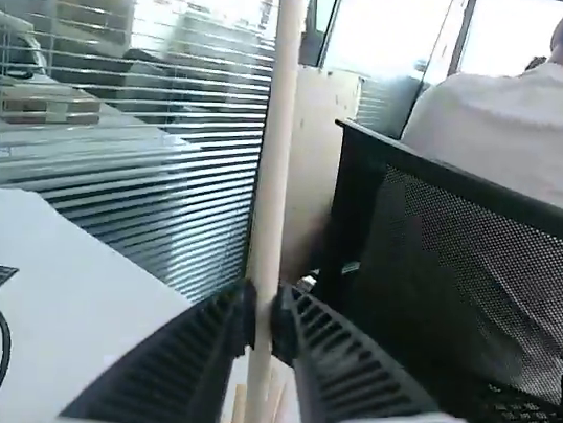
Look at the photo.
Looking at this photo, would you say the spot at x=560, y=314 is nearer to the camera than the spot at x=220, y=184? yes
Looking at this photo, would you say the spot at x=200, y=200 is nearer to the camera than the spot at x=50, y=332? no
Looking at this photo, would you say the spot at x=104, y=172 is nearer to the camera than the spot at x=559, y=127? no
What's the camera depth reading for the spot at x=138, y=54? about 87.5 centimetres
Give an estimate of the distance between the spot at x=220, y=184 and the spot at x=560, y=314. about 77.9 centimetres
